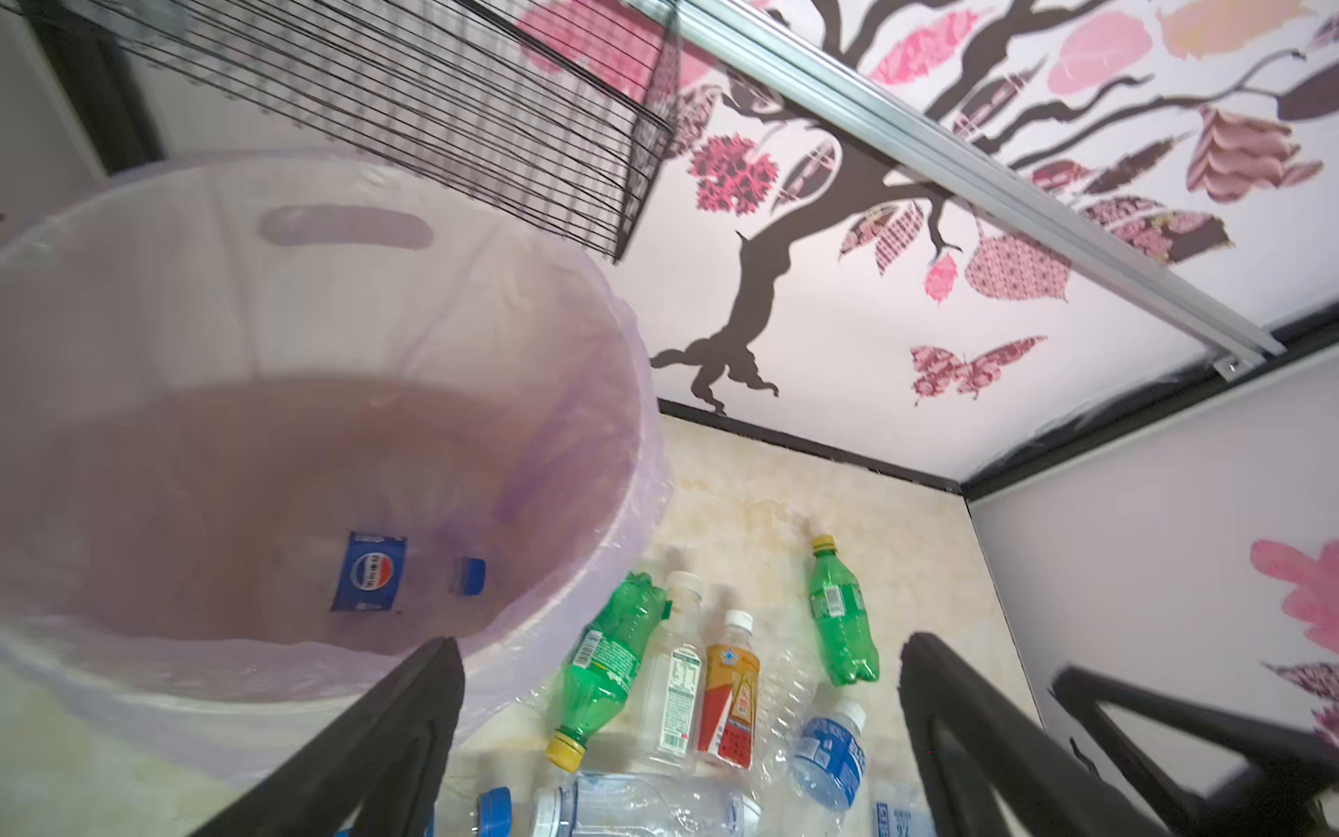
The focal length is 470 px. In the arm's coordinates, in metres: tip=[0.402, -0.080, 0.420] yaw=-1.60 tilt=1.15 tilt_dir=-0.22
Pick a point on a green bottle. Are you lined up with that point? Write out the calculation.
Green bottle: at (602, 667)
Going straight down, the gripper lands at: (477, 750)
Error right in the picture ≈ 0.085 m
Error up in the picture ≈ 0.055 m
Picture right, in the arm's axes = (cos(yaw), sin(yaw)) = (cos(-1.60), sin(-1.60)) = (-0.029, -1.000)
Picture up, in the arm's axes = (-sin(yaw), cos(yaw)) = (1.000, -0.029)
Move = error right * picture right + error up * picture up = 0.085 * (-0.029, -1.000) + 0.055 * (1.000, -0.029) = (0.053, -0.087) m
Goal = tip + move = (0.402, -0.080) + (0.053, -0.087) = (0.455, -0.167) m
Distance to move = sqrt(0.053^2 + (-0.087)^2) = 0.102 m
Lined up (within 0.02 m)? 0.102 >= 0.02, so no
